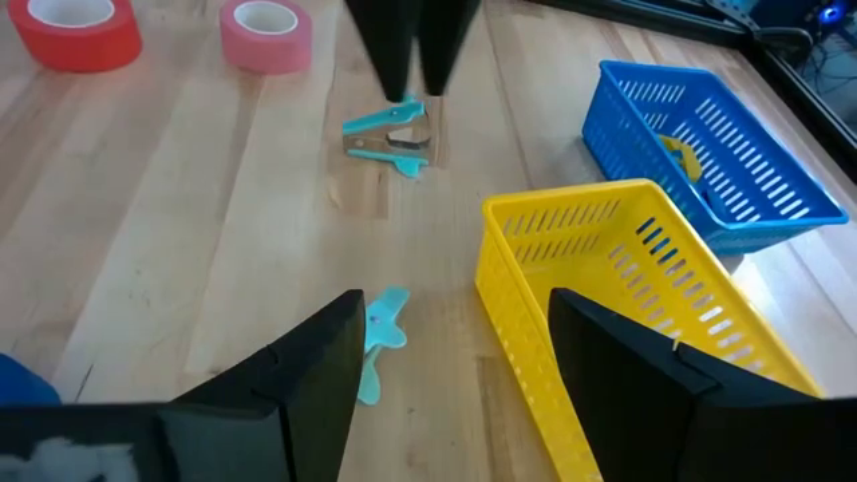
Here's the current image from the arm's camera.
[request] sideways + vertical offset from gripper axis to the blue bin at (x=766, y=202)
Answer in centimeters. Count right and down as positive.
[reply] (22.9, 2.8)
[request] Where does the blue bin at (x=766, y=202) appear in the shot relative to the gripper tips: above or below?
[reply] above
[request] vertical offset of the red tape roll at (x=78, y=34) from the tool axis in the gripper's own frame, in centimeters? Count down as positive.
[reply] -7.8
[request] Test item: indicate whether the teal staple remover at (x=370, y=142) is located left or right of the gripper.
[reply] left
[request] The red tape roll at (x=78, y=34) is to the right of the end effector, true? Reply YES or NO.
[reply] NO
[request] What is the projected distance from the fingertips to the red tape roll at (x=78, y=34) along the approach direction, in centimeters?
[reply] 18.0
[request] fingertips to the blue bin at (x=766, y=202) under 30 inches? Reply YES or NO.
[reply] YES
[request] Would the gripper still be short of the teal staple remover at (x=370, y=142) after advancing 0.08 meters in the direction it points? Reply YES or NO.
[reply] YES
